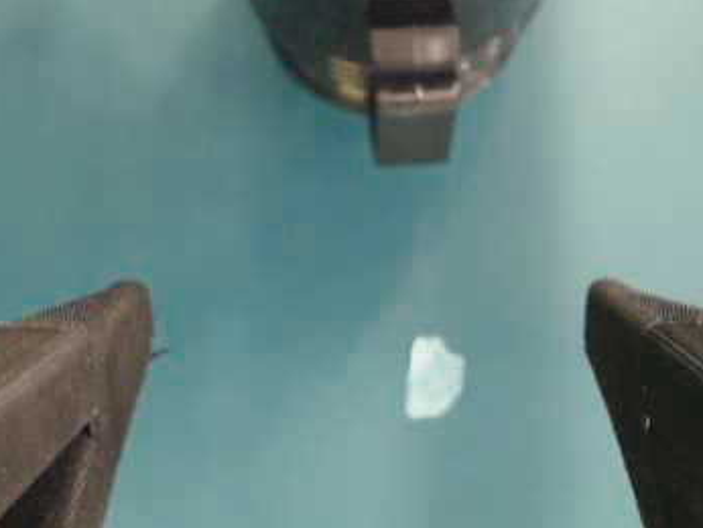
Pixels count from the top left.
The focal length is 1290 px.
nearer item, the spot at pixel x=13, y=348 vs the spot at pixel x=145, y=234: the spot at pixel x=13, y=348
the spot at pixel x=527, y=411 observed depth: 28.3 cm
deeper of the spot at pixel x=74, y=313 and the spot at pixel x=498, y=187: the spot at pixel x=498, y=187
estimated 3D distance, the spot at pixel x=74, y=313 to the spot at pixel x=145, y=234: 15.3 cm
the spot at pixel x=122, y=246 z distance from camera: 29.6 cm
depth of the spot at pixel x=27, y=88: 30.8 cm
